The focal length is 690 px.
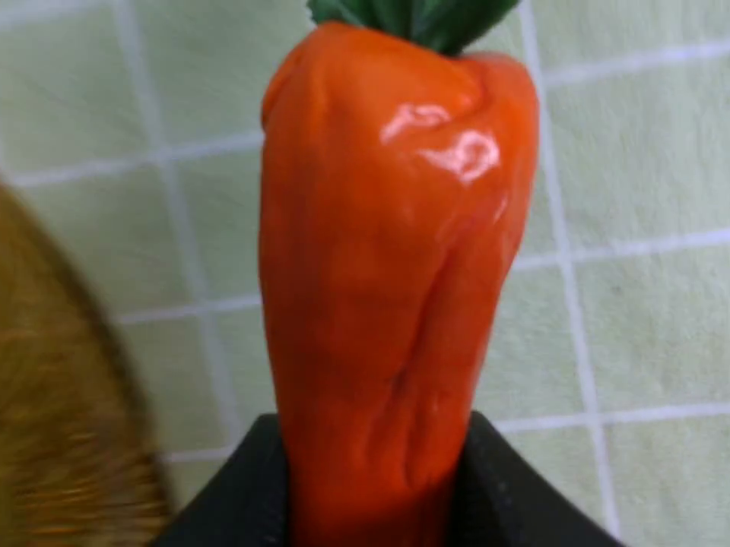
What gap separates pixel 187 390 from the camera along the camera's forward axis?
0.203 meters

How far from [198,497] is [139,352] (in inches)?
4.86

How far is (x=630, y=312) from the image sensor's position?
7.17 inches

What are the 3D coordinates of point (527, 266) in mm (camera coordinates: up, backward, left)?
(2, -185, -43)

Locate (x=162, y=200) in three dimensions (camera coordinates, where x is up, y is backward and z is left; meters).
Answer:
(0.021, -0.198, 0.059)

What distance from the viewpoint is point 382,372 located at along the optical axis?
0.079m

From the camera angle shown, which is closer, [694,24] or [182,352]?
[694,24]

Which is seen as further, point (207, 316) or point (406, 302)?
point (207, 316)

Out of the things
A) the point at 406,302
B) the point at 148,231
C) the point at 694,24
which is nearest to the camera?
the point at 406,302

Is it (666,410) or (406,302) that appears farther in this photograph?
(666,410)

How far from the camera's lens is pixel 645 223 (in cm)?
17.9

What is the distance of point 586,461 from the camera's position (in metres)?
0.188

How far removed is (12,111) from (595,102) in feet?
0.527

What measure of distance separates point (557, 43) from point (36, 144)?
0.146 metres

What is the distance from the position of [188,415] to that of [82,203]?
0.227ft

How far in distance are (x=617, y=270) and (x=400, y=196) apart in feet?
0.426

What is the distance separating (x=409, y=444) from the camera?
8.5cm

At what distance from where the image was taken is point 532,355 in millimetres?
188

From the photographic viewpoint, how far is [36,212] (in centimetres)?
20.0

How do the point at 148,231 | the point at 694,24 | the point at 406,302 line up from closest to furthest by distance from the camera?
the point at 406,302, the point at 694,24, the point at 148,231

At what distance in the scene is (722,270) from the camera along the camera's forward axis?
6.98 inches

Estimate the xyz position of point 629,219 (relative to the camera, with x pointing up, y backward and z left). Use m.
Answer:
(0.014, -0.179, -0.067)

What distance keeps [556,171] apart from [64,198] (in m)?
0.138
